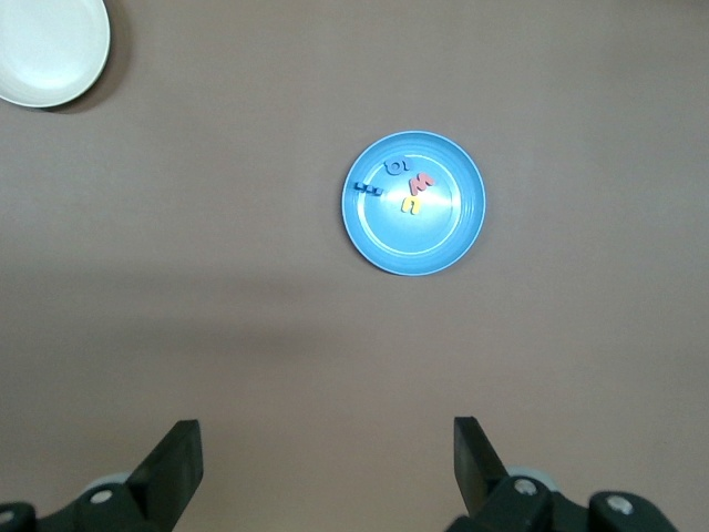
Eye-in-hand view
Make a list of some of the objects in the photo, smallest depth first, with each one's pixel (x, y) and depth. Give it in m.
- white plate: [52, 51]; 0.572 m
- red letter: [422, 181]; 0.601 m
- blue plate: [413, 202]; 0.604 m
- yellow letter: [411, 203]; 0.604 m

